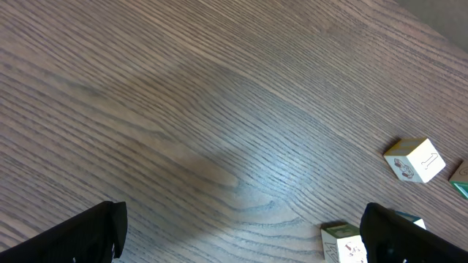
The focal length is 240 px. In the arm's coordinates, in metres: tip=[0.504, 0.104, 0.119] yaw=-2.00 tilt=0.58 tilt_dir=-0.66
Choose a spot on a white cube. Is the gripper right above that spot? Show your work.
White cube: pixel (413, 158)
Spot straight below the gripper: (213, 183)
Gap right in the picture ≈ 0.177 m
Gap up in the picture ≈ 0.025 m
Picture right, in the arm's axes = (cos(yaw), sin(yaw)) = (cos(-2.00), sin(-2.00)) = (-0.416, -0.909)
Picture up, in the arm's axes = (-sin(yaw), cos(yaw)) = (0.909, -0.416)
Move = gap right * picture right + gap up * picture up = 0.177 * (-0.416, -0.909) + 0.025 * (0.909, -0.416) = (-0.051, -0.171) m
Goal = tip + move = (0.504, 0.104) + (-0.051, -0.171) = (0.453, -0.067) m
Distance to move = sqrt((-0.051)^2 + (-0.171)^2) = 0.178 m
Lined up (within 0.02 m)? 0.178 >= 0.02, so no
